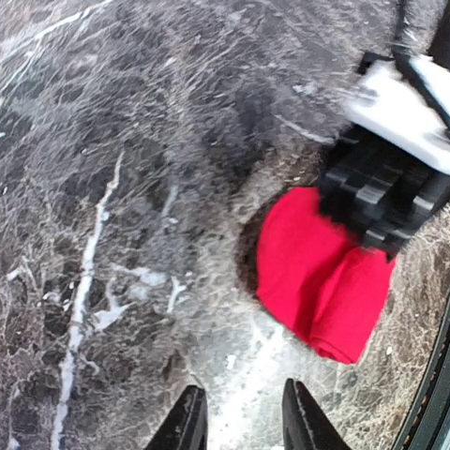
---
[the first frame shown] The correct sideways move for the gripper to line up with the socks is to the right.
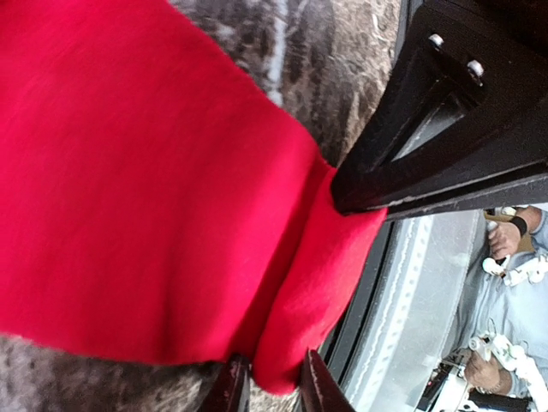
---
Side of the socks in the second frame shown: left.
